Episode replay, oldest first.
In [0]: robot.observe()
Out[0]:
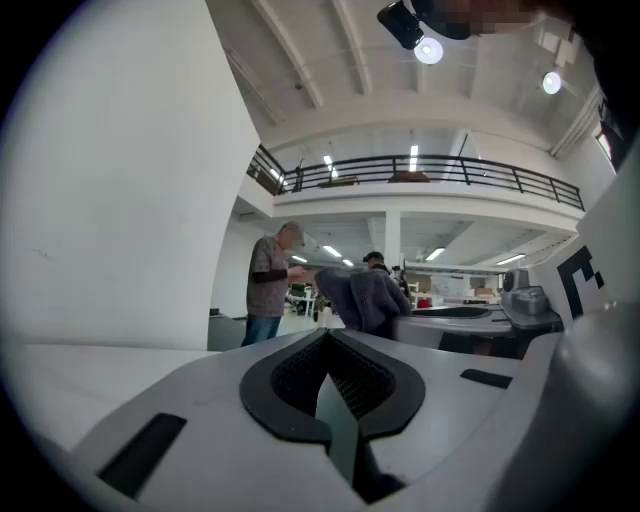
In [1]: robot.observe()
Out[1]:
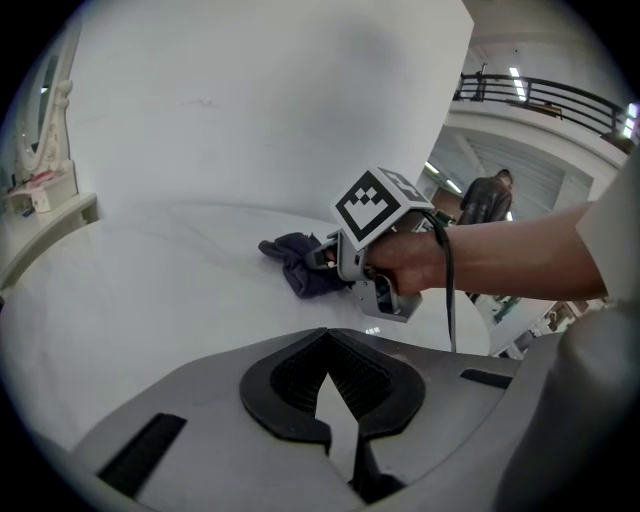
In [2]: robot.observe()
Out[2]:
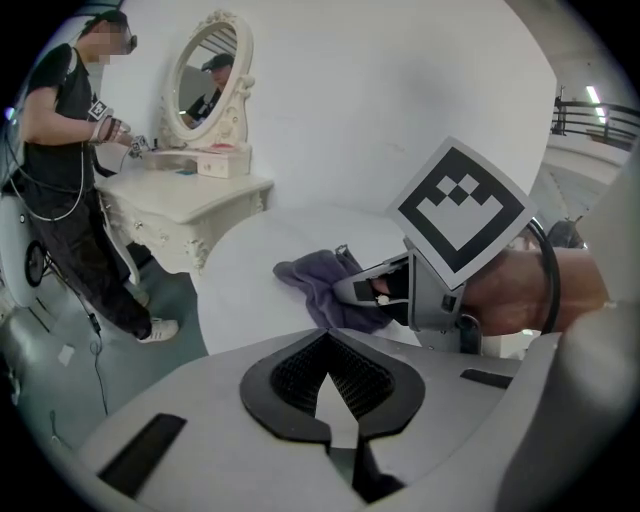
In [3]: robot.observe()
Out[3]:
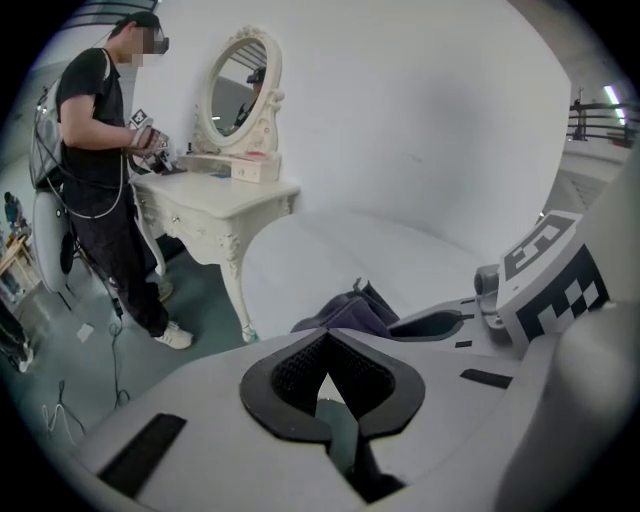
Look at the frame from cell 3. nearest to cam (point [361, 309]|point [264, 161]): point [361, 309]
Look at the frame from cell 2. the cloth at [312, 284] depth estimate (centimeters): 17
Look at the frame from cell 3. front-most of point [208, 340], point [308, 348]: point [308, 348]
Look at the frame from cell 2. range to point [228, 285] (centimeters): 17
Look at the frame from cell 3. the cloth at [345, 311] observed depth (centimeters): 15
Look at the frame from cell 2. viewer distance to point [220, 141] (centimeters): 48
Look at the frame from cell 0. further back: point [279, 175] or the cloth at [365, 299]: point [279, 175]
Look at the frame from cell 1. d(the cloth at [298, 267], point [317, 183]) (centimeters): 32
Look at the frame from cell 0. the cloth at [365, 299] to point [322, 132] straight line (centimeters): 432
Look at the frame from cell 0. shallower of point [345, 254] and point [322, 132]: point [322, 132]
